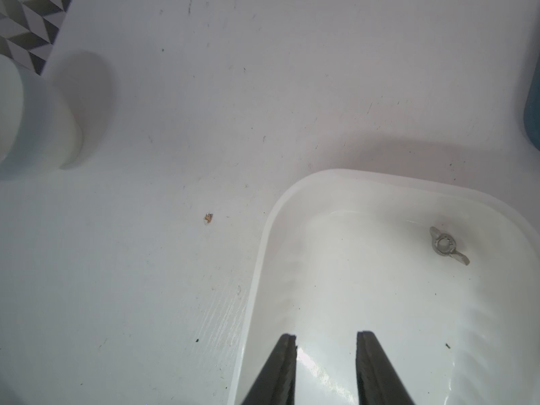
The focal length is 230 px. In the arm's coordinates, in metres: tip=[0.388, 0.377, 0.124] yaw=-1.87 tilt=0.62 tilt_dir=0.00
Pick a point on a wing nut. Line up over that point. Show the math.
Wing nut: pixel (445, 244)
Spot straight below the gripper: (330, 287)
Error right in the image ≈ 0.089 m
Error up in the image ≈ 0.036 m
Image right, in the arm's axes = (cos(yaw), sin(yaw)) = (cos(-1.87), sin(-1.87)) = (-0.295, -0.956)
Image up, in the arm's axes = (-sin(yaw), cos(yaw)) = (0.956, -0.295)
Move = error right × image right + error up × image up = 0.089 × (-0.295, -0.956) + 0.036 × (0.956, -0.295) = (0.008, -0.096) m
Target = tip + move = (0.388, 0.377) + (0.008, -0.096) = (0.396, 0.281) m
Distance to move = √(0.008² + (-0.096)²) = 0.096 m
Lined up to begin with (within 0.02 m)? 0.096 ≥ 0.02, so no
